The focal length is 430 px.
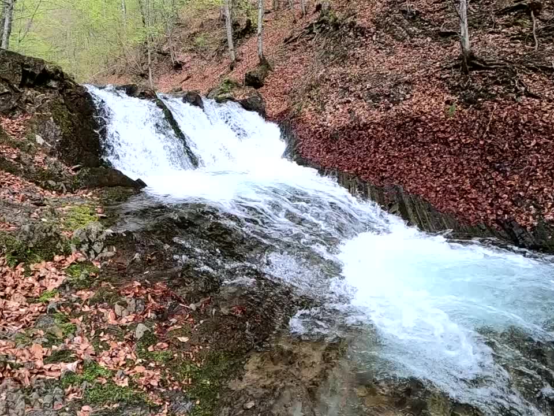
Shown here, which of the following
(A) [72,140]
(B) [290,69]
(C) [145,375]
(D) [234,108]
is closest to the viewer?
(C) [145,375]

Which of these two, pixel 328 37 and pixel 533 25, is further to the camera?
pixel 328 37

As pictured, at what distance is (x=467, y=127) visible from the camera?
1057cm

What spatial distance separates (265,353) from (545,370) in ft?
11.5

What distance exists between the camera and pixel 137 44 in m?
27.5

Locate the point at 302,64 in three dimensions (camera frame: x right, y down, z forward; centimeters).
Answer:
(107, -623, 1861)

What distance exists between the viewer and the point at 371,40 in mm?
16194

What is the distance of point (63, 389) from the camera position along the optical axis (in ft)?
13.6

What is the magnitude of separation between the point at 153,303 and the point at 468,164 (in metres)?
7.65

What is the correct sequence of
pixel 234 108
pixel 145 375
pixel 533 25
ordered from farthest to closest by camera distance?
pixel 234 108
pixel 533 25
pixel 145 375

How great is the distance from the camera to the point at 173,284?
6.14 meters

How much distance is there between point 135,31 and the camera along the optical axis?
82.0ft

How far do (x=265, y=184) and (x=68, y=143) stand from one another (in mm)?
5000

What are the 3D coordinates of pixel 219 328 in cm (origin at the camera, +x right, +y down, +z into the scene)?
(-77, 158, 557)

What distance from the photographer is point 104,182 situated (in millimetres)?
9485

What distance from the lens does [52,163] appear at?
923 centimetres

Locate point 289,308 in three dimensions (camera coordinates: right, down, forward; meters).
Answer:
(0.19, 1.49, 6.34)

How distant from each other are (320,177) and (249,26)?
58.2 ft

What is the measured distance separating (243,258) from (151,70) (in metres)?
22.2

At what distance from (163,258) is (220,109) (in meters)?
9.91

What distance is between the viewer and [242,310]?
19.6 feet

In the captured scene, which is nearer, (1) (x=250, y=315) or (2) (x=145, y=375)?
(2) (x=145, y=375)

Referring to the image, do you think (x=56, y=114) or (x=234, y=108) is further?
(x=234, y=108)
